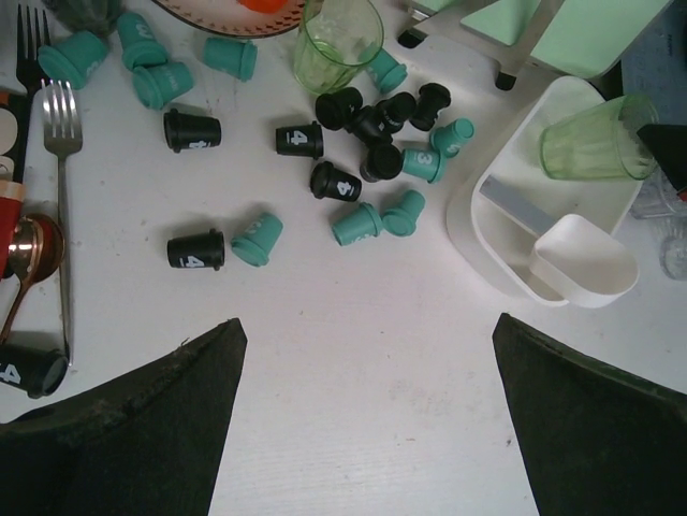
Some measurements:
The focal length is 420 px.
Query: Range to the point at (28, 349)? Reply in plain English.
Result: 307 millimetres or so.
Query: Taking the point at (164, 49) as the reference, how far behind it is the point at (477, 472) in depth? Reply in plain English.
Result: Around 91 millimetres, I think.
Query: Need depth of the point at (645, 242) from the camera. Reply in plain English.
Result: Somewhere near 564 millimetres.
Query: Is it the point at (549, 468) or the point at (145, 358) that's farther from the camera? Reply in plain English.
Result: The point at (145, 358), I'd say.
